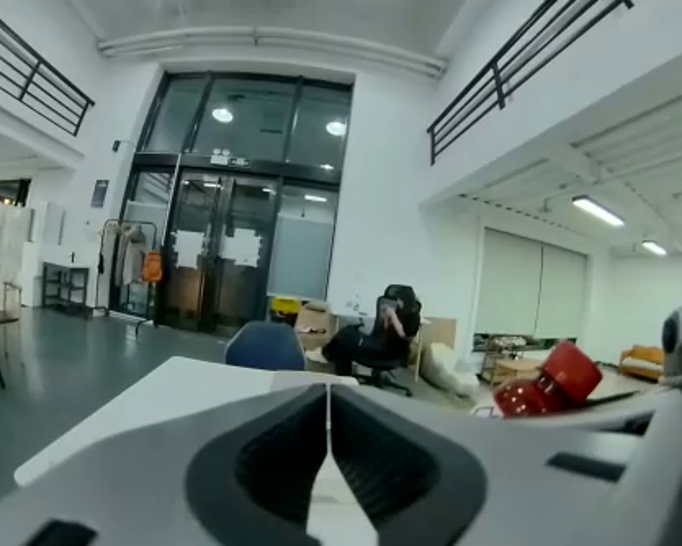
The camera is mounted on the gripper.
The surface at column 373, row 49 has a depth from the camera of 298cm.
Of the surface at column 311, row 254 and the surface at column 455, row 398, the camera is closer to the surface at column 455, row 398.
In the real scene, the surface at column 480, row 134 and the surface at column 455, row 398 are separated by 291cm, point to point.
